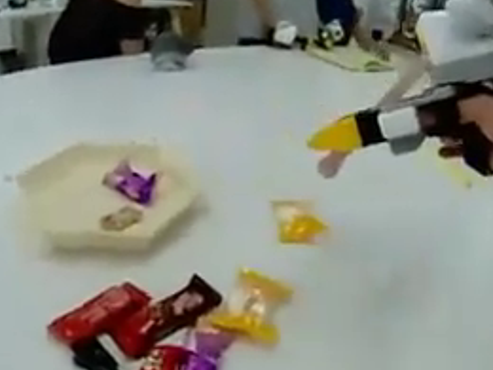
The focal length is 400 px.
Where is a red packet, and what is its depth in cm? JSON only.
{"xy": [97, 314], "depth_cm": 30.2}
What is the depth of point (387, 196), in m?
0.528
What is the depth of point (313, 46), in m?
1.447
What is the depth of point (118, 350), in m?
0.289
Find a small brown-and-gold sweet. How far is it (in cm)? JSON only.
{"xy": [120, 217], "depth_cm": 41.4}
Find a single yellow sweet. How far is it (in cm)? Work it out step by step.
Position in the image: (296, 222)
Endpoints: (275, 222), (323, 222)
Size in pixels = 323 - 275 = 48 px
Physical size ≈ 5.2 cm
Depth = focal length * physical size / size in pixels = 400 * 5.2 / 48 = 43.3 cm
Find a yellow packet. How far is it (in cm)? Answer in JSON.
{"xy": [249, 310], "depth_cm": 32.1}
